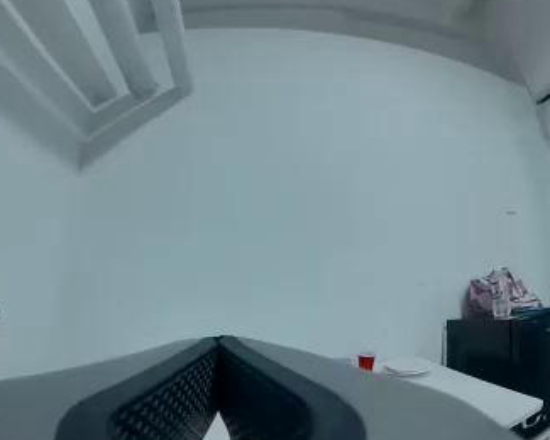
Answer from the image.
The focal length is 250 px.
Between pixel (344, 254) and pixel (11, 129), the object deeper in the scene is pixel (344, 254).
Comparing pixel (447, 185) with pixel (295, 298), the object at greater depth is pixel (447, 185).
Pixel (447, 185) and pixel (21, 87) are 1964 mm apart.
The camera is separated from pixel (249, 154) by 1125 mm.
The range from the camera to pixel (21, 87) is 583 mm.
The depth at pixel (413, 313) is 1082 mm.
